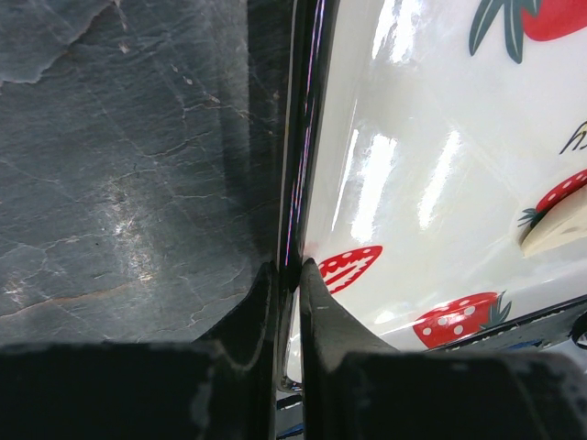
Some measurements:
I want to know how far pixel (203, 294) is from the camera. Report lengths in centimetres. approx. 15.8 cm
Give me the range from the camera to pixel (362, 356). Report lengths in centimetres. approx. 3.5 cm
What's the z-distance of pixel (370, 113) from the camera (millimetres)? approx. 115 mm
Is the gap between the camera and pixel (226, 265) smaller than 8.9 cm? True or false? false
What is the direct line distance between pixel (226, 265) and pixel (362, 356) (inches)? approx. 4.7 in
